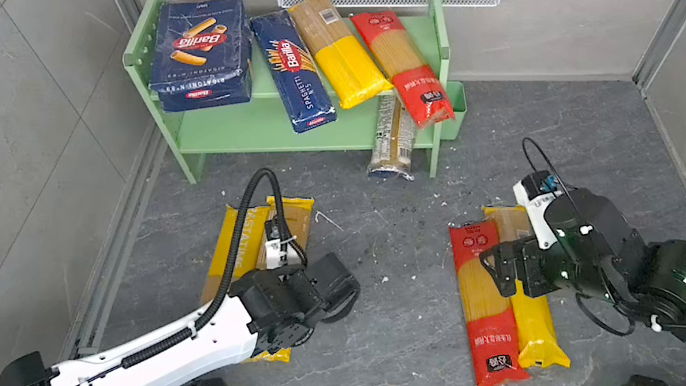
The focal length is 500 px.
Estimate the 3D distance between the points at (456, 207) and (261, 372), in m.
0.460
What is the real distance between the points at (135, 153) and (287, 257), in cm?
63.9
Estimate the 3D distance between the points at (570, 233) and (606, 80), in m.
0.847
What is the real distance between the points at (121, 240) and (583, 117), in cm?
102.7
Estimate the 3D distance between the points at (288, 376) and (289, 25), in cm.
58.9
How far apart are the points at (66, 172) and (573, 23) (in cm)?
106.4
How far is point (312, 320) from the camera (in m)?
0.622
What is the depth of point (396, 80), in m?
0.810
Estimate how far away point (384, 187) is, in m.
1.041
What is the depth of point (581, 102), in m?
1.188
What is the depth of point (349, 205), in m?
1.013
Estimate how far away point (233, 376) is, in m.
0.820
